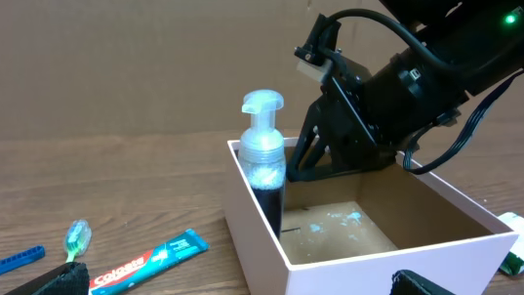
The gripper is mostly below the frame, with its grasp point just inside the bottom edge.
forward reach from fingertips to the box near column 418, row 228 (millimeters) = 181
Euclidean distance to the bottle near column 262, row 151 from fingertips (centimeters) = 19.6
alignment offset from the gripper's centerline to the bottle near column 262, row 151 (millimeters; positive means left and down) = (-22, 39)
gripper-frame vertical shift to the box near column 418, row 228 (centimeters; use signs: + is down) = 11.5
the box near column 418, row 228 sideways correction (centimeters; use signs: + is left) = -17.7
